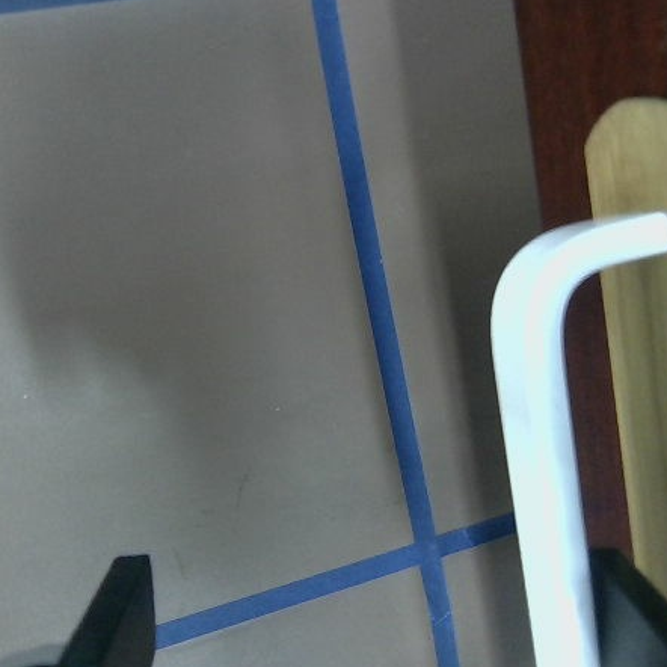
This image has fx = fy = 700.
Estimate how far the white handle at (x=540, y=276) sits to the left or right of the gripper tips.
Right 0.030 m.
